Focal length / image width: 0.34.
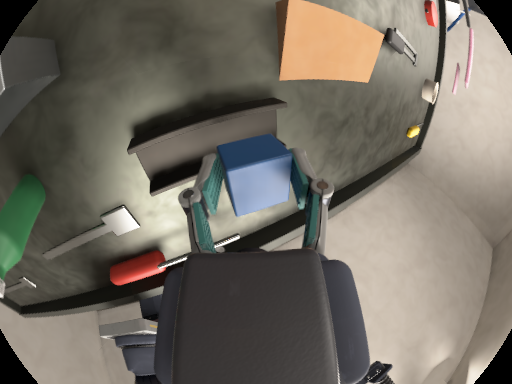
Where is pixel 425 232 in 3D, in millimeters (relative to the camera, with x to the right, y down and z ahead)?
(3540, 846, 2354)

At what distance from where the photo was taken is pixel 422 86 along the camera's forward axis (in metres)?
0.397

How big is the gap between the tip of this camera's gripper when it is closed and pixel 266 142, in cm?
2.5

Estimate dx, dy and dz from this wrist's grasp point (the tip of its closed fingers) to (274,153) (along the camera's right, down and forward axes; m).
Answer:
(0.014, -0.011, -0.012)

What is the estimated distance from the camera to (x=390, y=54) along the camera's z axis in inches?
9.61

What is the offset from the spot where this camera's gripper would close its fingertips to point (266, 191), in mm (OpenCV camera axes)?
(9, 16, 2)

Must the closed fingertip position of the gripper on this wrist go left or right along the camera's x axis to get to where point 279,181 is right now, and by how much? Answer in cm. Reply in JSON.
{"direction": "right", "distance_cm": 1.9}

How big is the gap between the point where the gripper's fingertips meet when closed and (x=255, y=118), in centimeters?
12.4

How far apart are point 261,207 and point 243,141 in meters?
0.057

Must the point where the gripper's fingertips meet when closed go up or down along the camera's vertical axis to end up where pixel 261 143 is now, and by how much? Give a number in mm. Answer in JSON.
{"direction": "up", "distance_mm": 22}

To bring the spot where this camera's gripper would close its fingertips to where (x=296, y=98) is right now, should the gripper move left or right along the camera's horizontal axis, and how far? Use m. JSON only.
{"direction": "right", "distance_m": 0.064}

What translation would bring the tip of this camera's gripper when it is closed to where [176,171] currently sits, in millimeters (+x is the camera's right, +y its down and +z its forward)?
(-106, -11, 82)

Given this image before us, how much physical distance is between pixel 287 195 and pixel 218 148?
0.070 meters

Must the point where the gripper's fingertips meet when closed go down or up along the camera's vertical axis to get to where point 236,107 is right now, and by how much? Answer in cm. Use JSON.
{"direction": "up", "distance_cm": 8.7}

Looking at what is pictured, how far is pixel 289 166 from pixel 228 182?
4.7 centimetres

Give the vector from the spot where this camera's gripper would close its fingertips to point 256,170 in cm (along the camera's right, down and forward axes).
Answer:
(0.1, 0.1, -1.5)

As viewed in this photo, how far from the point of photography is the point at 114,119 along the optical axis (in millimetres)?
144

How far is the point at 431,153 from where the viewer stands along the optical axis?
10.263 feet

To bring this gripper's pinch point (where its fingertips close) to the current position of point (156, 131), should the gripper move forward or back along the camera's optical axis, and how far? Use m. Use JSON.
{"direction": "forward", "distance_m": 0.033}

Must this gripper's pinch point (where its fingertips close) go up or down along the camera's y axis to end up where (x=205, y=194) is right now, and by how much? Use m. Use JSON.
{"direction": "down", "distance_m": 0.018}
